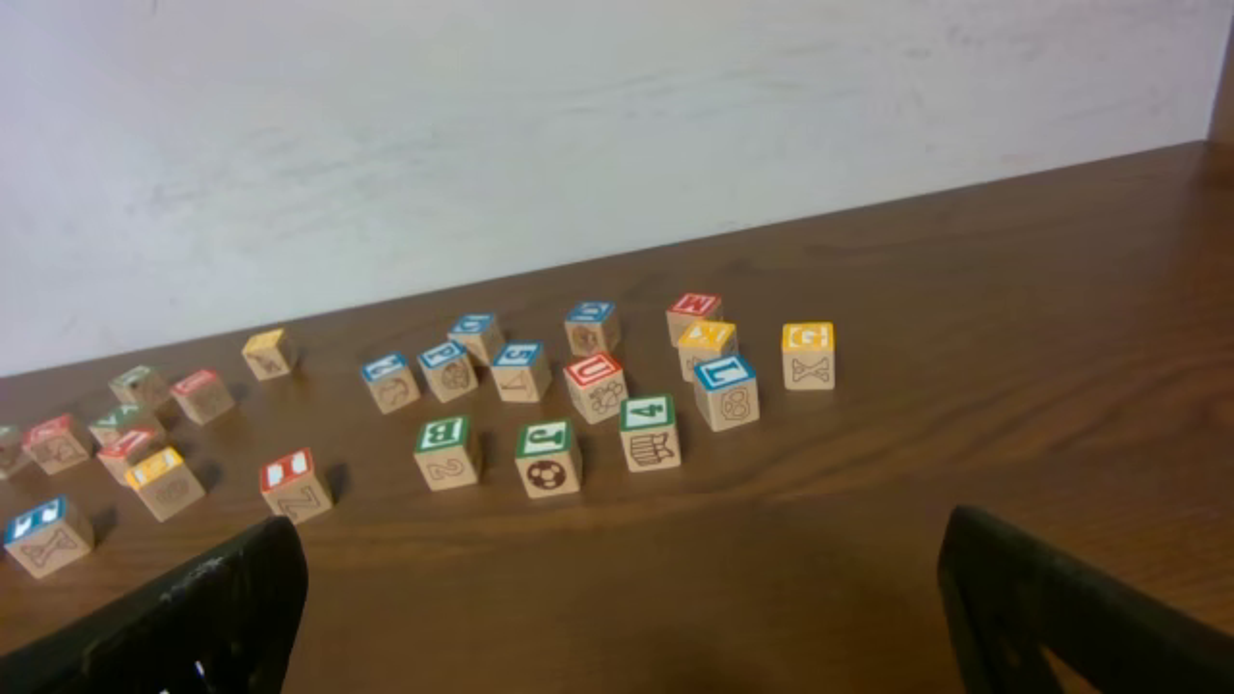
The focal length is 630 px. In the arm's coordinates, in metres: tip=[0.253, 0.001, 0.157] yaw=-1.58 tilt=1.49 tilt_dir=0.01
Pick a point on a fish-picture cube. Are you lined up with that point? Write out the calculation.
Fish-picture cube: pixel (49, 533)
Going straight down, the gripper lands: below the picture
Error right in the picture ≈ -0.371 m
Error up in the picture ≈ 0.200 m
Picture right, in the arm's axes = (cos(yaw), sin(yaw)) = (cos(-1.58), sin(-1.58)) = (-0.009, -1.000)
Picture up, in the arm's axes = (-sin(yaw), cos(yaw)) = (1.000, -0.009)
Move = error right × picture right + error up × picture up = -0.371 × (-0.009, -1.000) + 0.200 × (1.000, -0.009) = (0.203, 0.369) m
Goal = tip + move = (0.253, 0.001) + (0.203, 0.369) = (0.456, 0.370) m
Length of the move = √(0.203² + 0.369²) = 0.421 m
Lined up (within 0.02 m)? 0.421 ≥ 0.02, so no
